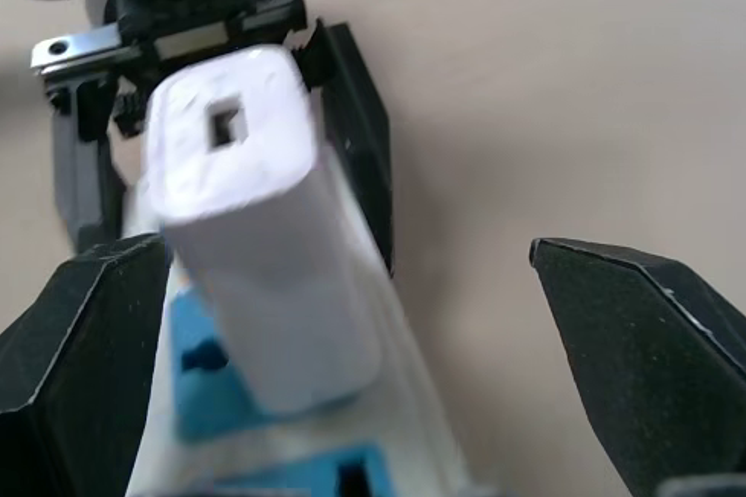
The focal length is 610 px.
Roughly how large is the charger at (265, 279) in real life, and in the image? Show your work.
True span ≈ 7.0 cm
Opposite edges: (199, 65), (305, 408)
Apparent span = √((305 - 199)² + (408 - 65)²) = 359 px
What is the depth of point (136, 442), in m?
0.083
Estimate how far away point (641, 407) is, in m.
0.074
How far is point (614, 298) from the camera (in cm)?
7.9
